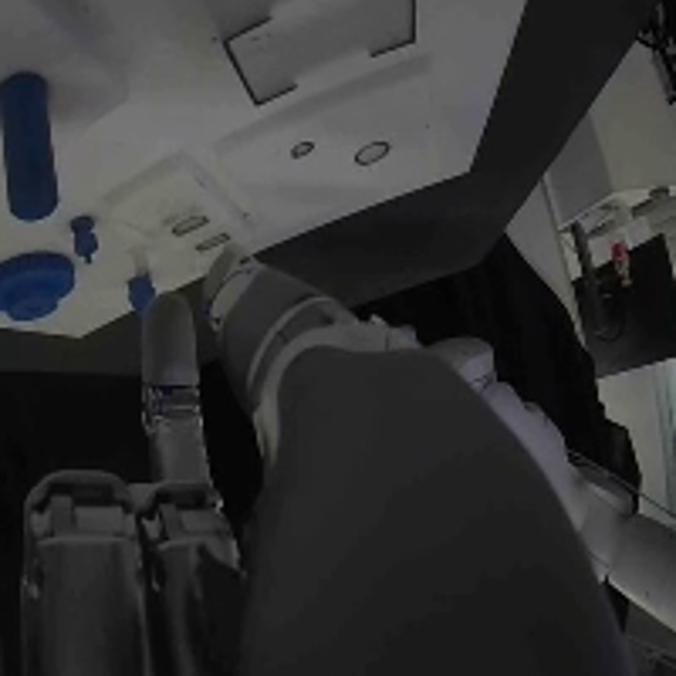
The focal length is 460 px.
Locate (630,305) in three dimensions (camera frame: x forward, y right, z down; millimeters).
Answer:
(1503, 1054, -127)

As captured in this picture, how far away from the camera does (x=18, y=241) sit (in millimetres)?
214

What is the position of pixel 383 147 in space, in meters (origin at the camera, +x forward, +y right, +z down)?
(0.272, 0.029, -0.092)

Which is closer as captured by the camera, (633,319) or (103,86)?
(103,86)

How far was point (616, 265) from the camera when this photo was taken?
4.957 feet

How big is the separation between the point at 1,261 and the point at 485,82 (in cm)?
29.3

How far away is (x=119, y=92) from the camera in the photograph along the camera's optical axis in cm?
14.6

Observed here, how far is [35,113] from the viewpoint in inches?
4.57

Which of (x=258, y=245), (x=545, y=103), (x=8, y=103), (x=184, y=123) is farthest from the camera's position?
(x=258, y=245)

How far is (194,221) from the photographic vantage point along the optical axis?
28.5cm

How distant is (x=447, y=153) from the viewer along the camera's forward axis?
0.323 meters

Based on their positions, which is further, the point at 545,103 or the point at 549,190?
the point at 549,190

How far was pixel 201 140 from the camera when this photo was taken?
213mm

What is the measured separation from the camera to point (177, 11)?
0.459ft

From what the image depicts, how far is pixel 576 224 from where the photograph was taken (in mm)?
1561

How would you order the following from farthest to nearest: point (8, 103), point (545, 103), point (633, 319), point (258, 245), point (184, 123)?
point (633, 319) → point (258, 245) → point (545, 103) → point (184, 123) → point (8, 103)

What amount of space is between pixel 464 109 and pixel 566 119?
114 mm

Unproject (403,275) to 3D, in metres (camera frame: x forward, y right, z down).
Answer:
(0.655, 0.094, -0.072)

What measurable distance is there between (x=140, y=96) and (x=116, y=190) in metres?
0.065

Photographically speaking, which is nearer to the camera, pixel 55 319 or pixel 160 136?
pixel 160 136

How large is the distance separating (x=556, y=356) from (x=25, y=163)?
1.561 m

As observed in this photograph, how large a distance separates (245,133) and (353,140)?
2.54 inches

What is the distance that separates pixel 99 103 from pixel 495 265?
1370mm
